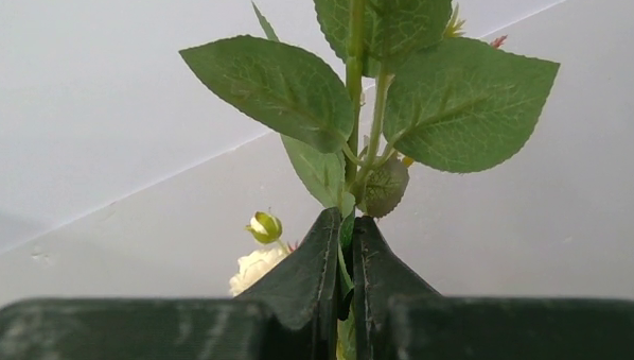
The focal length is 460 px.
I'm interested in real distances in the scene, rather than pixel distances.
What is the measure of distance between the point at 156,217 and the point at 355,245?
53.9 cm

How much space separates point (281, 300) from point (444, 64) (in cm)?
6.4

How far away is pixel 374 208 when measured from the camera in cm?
13.7

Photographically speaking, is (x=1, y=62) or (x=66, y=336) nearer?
(x=66, y=336)

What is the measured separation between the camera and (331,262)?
10.2cm

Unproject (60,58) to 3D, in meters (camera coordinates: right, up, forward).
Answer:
(-0.313, 0.149, 0.586)

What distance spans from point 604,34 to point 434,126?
0.443 metres

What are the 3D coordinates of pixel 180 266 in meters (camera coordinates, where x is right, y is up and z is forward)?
(-0.177, -0.112, 0.617)

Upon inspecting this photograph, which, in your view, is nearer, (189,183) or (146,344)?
(146,344)

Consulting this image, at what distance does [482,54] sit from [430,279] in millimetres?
479

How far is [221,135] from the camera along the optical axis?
0.564m

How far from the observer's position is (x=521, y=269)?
20.38 inches

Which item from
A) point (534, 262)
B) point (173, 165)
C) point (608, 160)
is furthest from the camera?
point (173, 165)

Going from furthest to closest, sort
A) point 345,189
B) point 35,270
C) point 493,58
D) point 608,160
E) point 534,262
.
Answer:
point 35,270
point 534,262
point 608,160
point 345,189
point 493,58

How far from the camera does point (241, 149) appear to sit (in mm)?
562

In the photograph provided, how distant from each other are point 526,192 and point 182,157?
410 mm

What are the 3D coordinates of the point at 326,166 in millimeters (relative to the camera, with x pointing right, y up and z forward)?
(3, 4, 133)

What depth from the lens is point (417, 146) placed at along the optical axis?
11.3cm

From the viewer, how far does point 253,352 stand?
3.3 cm

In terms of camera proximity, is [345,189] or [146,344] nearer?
[146,344]

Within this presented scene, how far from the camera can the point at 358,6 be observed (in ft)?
0.355

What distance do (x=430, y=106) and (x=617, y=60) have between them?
448 millimetres

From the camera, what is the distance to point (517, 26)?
1.491ft
